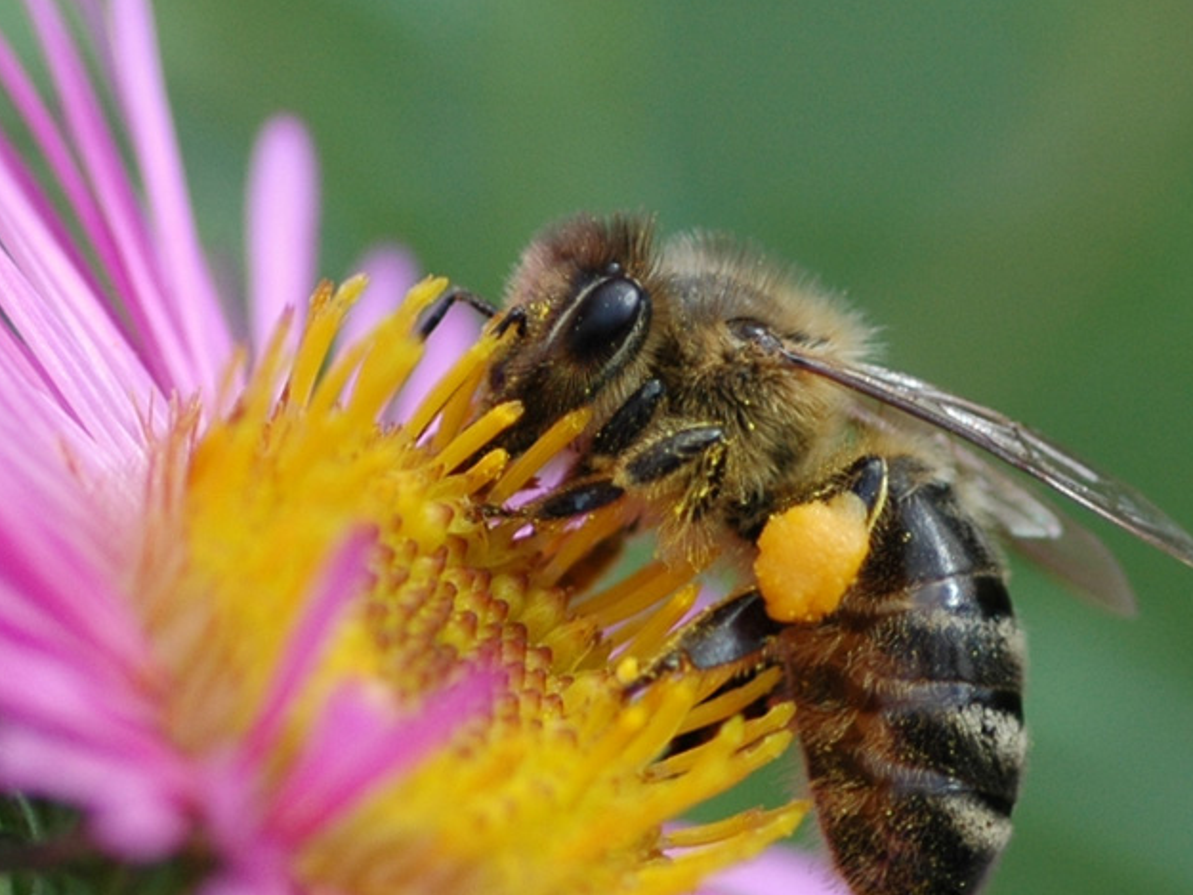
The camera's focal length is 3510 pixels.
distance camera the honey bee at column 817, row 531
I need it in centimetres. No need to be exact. I'd estimate 7 centimetres.
